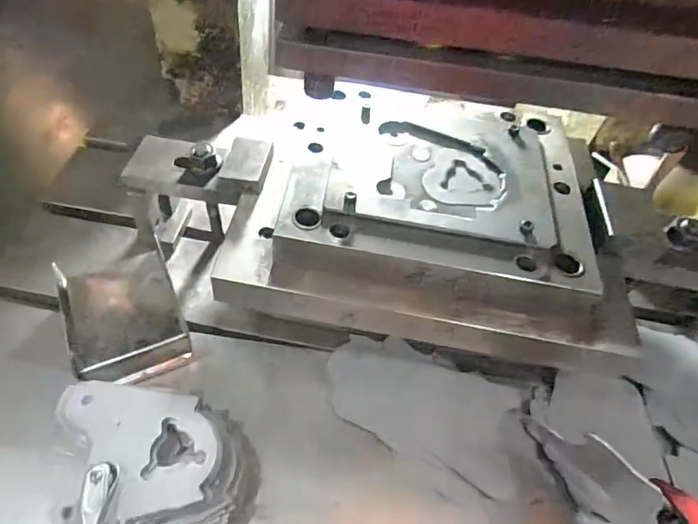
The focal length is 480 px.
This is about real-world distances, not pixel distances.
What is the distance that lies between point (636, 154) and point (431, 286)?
1.696 ft

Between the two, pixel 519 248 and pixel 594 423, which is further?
pixel 594 423

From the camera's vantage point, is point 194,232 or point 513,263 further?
point 194,232

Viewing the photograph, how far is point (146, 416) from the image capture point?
42.9cm

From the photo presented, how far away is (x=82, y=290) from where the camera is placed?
57.4 cm

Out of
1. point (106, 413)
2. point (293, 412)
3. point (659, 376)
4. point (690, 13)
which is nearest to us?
point (690, 13)

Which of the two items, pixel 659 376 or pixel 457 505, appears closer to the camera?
pixel 457 505

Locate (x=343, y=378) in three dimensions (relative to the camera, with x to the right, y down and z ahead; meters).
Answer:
(-0.009, 0.139, 0.584)

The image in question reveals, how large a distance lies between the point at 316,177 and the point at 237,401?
27.7cm

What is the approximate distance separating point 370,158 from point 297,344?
0.248 metres

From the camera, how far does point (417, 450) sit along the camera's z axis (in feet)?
1.801

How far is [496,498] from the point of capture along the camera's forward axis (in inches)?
21.23

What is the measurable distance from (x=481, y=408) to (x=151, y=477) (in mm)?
364

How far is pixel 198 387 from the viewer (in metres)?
0.561

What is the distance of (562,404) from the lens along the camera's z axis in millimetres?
607

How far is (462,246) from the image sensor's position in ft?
1.655

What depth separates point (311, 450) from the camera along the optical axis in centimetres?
54.0

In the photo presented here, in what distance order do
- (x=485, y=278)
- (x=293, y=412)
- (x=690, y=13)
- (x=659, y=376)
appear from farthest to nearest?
1. (x=659, y=376)
2. (x=293, y=412)
3. (x=485, y=278)
4. (x=690, y=13)

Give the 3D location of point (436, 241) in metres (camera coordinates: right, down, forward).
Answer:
(0.086, -0.021, 0.504)

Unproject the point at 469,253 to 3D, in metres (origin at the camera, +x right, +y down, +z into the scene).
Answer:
(0.118, -0.009, 0.502)

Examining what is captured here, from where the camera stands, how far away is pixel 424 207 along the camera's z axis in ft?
1.705

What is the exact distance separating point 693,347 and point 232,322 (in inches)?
23.83

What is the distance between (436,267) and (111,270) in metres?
0.407
